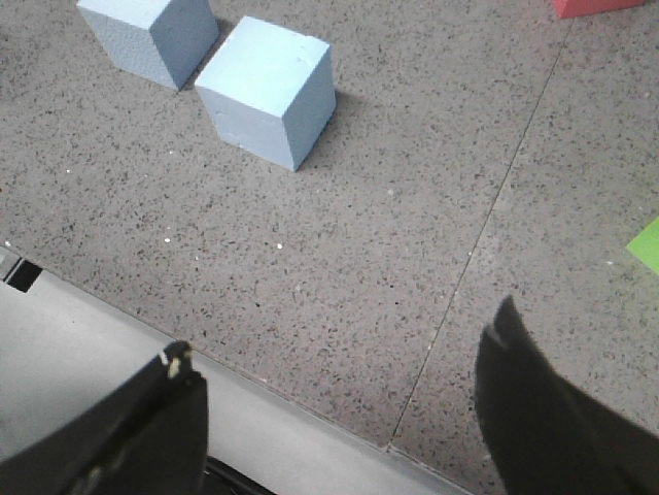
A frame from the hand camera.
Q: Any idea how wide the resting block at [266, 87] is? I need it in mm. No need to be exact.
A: 86 mm
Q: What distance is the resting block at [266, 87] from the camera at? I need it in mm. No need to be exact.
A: 297 mm
